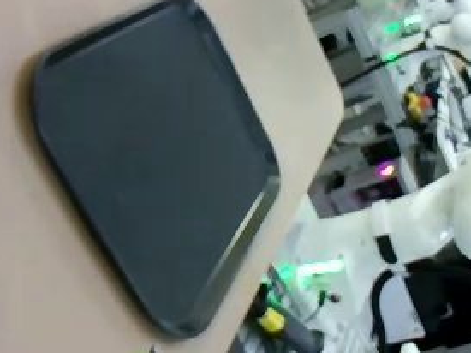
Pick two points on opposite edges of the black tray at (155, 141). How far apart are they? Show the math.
Physical size ≈ 26.5 cm
Edges: (99, 29), (228, 288)
Apparent size = √((228 - 99)² + (288 - 29)²) = 289 px
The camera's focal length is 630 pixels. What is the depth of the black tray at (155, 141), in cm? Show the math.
Distance = focal length × physical size / apparent size = 630 × 26.5 / 289 = 57.8 cm
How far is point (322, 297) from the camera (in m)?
1.044
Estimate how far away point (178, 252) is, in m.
0.541
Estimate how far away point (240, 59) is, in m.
0.796
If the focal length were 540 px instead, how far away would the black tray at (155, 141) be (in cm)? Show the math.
Distance = focal length × physical size / apparent size = 540 × 26.5 / 289 = 49.5 cm
